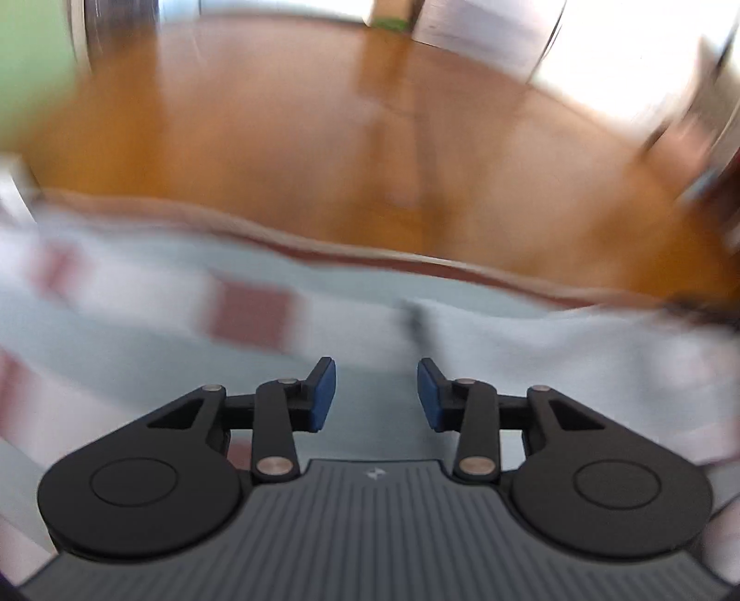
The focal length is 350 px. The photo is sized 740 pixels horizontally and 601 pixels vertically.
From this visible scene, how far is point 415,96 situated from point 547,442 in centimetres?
62.0

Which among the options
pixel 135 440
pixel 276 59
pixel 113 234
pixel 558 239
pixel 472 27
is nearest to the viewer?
pixel 135 440

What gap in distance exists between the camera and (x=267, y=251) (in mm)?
264

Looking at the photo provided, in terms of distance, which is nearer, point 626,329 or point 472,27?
point 626,329

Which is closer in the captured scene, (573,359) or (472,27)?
(573,359)

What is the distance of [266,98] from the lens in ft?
1.404

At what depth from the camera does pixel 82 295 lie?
0.192 m

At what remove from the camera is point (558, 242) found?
381 mm

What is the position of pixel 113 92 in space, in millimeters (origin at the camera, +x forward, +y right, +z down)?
(387, -451, -355)

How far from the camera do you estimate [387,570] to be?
3.9 cm

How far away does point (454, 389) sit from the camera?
0.107 metres

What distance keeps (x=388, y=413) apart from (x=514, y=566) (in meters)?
0.170

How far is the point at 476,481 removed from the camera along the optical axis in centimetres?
6.0

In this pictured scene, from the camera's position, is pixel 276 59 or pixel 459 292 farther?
pixel 276 59

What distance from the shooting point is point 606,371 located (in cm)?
24.6

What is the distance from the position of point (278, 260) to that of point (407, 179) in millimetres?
188

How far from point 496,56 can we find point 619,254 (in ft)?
3.086

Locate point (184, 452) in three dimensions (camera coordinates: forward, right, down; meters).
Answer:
(0.061, -0.041, 0.033)

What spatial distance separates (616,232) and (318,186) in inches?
18.13

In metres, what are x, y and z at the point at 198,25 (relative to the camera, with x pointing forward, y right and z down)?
(0.690, -0.527, -0.813)

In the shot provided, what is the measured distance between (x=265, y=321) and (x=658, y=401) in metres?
0.365

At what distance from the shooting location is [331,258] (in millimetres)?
274

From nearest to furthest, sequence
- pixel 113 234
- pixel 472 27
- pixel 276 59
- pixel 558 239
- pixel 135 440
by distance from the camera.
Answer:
1. pixel 135 440
2. pixel 113 234
3. pixel 558 239
4. pixel 276 59
5. pixel 472 27
